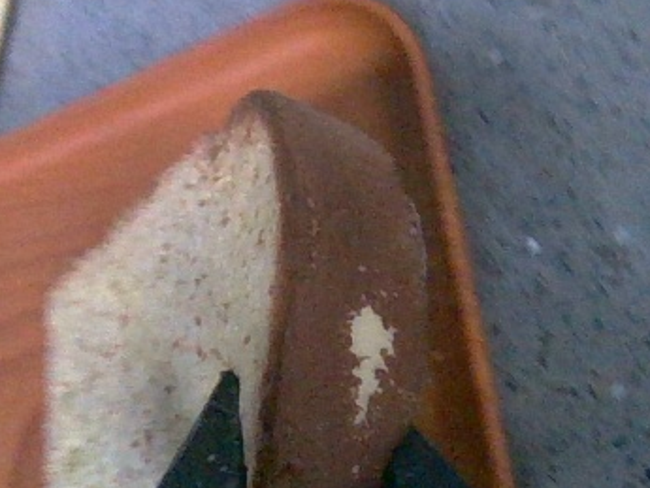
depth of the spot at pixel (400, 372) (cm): 8
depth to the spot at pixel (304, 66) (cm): 20
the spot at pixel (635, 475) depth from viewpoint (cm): 14
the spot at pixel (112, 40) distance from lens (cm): 24
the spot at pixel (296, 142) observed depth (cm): 9
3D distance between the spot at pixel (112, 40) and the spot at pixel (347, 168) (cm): 17
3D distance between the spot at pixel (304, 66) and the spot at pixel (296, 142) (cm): 11
